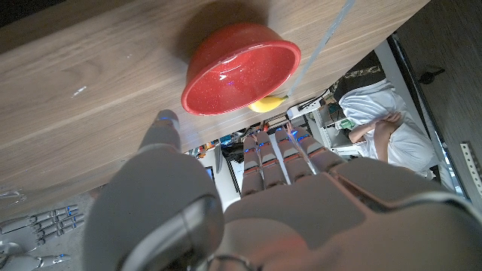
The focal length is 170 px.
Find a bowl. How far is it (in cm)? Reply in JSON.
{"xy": [239, 68], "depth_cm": 27.4}
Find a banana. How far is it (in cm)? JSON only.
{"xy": [269, 104], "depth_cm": 47.2}
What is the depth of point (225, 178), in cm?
262.2
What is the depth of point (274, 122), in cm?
134.1
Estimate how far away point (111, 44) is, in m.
0.16
